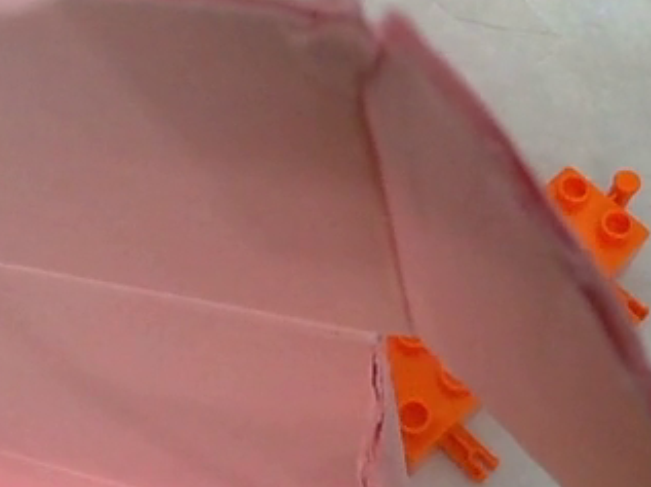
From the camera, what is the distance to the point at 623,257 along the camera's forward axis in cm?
22.0

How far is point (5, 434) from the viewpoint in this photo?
16.9 cm

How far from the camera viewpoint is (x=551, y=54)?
10.98 inches

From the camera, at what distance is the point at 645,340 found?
228mm

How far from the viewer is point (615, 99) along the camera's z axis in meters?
0.27

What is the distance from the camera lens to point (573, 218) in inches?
8.93

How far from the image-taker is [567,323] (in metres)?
0.06

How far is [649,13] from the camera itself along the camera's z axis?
11.26 inches

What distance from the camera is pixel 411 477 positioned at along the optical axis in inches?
8.38
